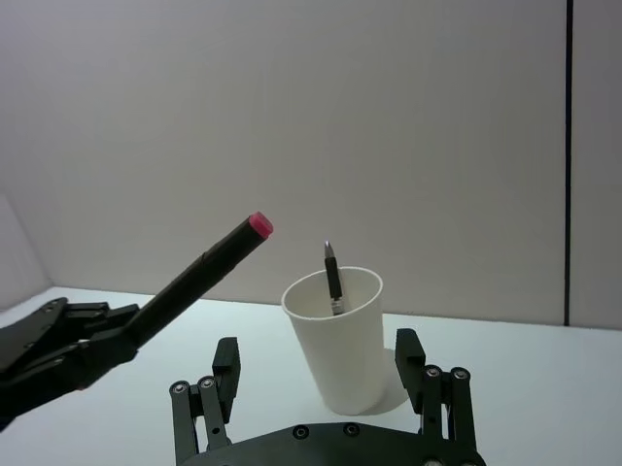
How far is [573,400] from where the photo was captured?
12.17 inches

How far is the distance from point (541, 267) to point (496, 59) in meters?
0.204

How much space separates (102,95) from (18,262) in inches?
18.49

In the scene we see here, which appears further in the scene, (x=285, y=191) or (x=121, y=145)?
(x=121, y=145)

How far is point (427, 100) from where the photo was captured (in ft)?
1.193

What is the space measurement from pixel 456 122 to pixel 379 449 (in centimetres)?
32.7

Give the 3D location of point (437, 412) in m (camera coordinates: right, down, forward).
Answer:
(0.044, 0.061, 0.129)

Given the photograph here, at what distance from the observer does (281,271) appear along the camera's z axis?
54.0 centimetres

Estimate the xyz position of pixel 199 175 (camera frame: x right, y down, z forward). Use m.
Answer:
(-0.152, -0.081, 0.534)

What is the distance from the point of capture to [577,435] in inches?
11.12

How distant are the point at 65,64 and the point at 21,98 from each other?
15.2cm

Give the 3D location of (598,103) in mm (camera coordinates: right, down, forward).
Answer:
(234, -105, 306)

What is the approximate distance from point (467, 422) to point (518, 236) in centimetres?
30.3

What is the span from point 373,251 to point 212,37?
1.024 feet

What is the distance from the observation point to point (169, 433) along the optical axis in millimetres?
381

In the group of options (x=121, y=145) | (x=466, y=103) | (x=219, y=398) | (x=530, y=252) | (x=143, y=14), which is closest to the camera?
(x=219, y=398)

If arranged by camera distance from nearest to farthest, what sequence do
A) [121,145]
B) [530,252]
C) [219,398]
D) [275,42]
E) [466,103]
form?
[219,398]
[466,103]
[530,252]
[275,42]
[121,145]

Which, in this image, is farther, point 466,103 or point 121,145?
point 121,145

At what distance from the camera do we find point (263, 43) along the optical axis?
1.351 ft

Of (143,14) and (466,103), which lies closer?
(466,103)

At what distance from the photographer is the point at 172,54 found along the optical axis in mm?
470

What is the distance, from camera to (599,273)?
357 millimetres

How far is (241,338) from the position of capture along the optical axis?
1.662 ft
